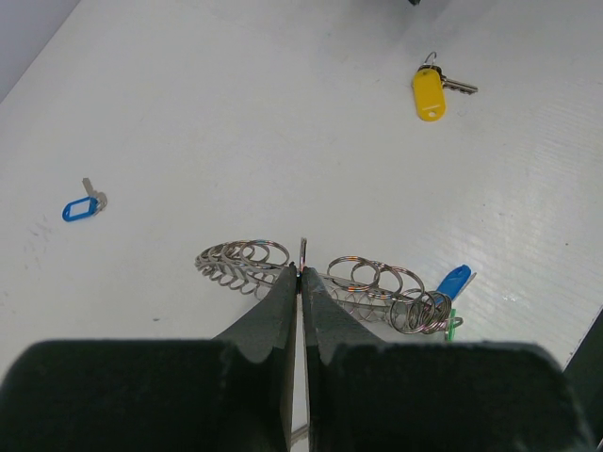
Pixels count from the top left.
the yellow tag width (real) = 2.3 cm.
